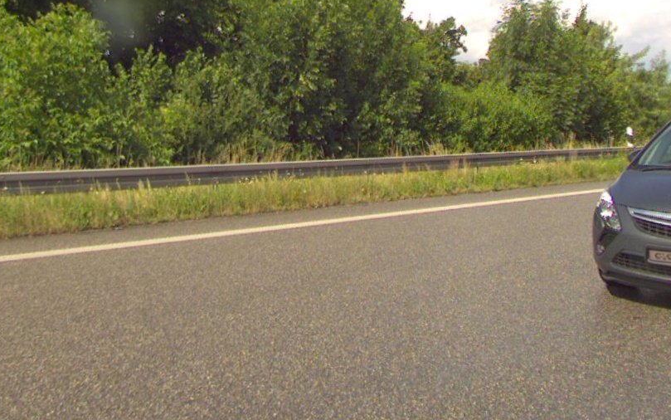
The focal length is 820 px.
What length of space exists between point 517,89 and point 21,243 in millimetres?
22621

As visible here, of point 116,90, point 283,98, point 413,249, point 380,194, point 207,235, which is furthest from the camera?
point 283,98

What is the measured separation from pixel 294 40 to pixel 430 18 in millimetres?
22103

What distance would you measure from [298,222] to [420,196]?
4.85 m

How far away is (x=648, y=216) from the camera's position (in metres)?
7.04

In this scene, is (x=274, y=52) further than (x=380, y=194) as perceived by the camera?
Yes

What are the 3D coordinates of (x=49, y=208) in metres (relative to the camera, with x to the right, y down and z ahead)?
(-3.81, 0.01, 10.64)

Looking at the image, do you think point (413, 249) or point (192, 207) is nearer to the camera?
point (413, 249)

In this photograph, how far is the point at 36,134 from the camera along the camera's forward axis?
13.1m

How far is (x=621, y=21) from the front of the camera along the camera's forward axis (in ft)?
118

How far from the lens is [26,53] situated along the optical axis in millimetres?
12983

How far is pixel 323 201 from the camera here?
47.2 ft

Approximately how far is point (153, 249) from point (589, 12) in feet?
113

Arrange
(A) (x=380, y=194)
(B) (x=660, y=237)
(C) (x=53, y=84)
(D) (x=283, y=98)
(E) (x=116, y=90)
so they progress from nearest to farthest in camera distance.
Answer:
(B) (x=660, y=237) < (C) (x=53, y=84) < (A) (x=380, y=194) < (E) (x=116, y=90) < (D) (x=283, y=98)

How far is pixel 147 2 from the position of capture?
20040 millimetres

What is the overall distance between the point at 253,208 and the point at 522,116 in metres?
14.0

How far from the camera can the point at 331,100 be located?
20.1m

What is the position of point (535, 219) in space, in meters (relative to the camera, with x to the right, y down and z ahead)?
(2.86, 0.11, 12.69)

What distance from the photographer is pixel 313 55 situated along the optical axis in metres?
19.0

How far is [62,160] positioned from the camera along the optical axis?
13125mm

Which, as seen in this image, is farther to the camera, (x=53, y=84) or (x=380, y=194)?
(x=380, y=194)

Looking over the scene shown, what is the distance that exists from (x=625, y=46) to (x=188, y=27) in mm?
24376

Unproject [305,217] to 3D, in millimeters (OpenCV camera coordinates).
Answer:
(-456, 111, 12327)
